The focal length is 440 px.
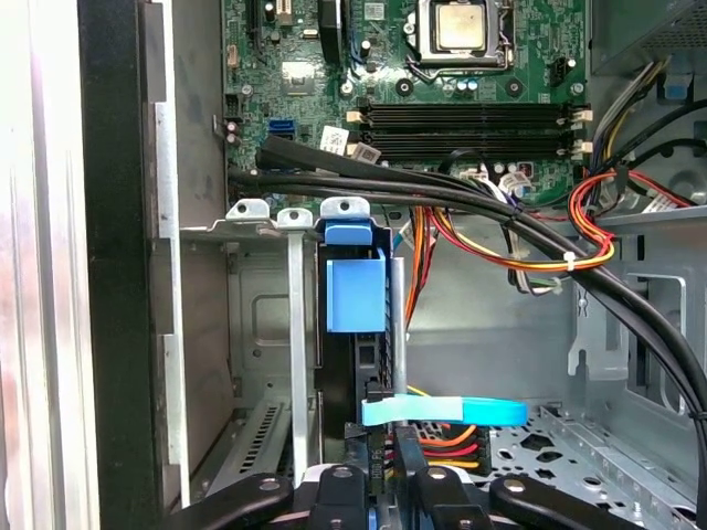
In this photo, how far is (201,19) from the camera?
24.4 cm

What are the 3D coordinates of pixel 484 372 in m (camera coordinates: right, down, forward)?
(0.095, 0.075, 0.319)

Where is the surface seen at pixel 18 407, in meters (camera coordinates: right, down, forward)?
(-0.241, 0.099, 0.310)

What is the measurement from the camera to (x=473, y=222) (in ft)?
1.032

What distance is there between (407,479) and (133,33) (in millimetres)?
155

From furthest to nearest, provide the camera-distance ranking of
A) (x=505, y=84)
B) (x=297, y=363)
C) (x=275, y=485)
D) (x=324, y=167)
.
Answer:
(x=505, y=84), (x=324, y=167), (x=297, y=363), (x=275, y=485)

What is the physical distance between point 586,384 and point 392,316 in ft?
0.702

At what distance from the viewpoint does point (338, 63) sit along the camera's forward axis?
0.276 metres

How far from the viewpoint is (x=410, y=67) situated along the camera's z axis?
293mm

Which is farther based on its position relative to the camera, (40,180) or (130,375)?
(40,180)

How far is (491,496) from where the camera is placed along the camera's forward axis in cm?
10.3

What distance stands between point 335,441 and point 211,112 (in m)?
0.202

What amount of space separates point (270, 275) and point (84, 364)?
14.8 centimetres

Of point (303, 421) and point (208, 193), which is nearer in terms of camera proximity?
point (303, 421)

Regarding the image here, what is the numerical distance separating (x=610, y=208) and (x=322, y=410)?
0.803 ft

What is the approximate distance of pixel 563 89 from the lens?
297 millimetres

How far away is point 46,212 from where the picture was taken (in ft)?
1.004

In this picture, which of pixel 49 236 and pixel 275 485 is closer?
pixel 275 485

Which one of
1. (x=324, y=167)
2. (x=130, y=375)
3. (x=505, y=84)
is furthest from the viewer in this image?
(x=505, y=84)

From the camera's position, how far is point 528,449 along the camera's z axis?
0.262 metres

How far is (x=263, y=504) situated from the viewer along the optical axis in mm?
94

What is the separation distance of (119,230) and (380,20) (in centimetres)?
23.9

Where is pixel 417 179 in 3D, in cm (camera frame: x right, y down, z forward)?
(3.3, -4.8, 23.0)
